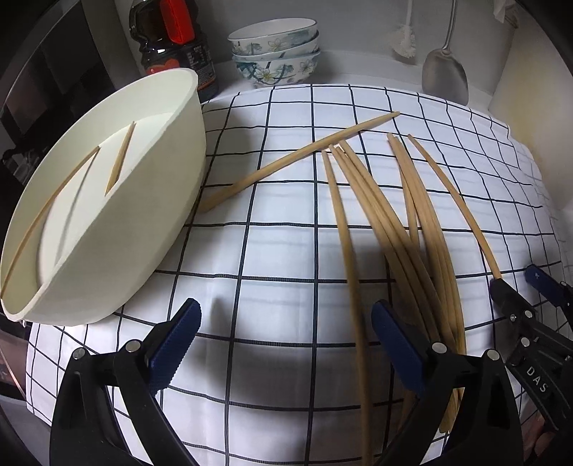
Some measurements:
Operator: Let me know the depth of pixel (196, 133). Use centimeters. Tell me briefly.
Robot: It's 13.0 centimetres away.
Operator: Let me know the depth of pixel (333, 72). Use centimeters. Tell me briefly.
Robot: It's 28.5 centimetres away.
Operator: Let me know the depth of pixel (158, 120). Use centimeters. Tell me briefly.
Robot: It's 20.4 centimetres away.
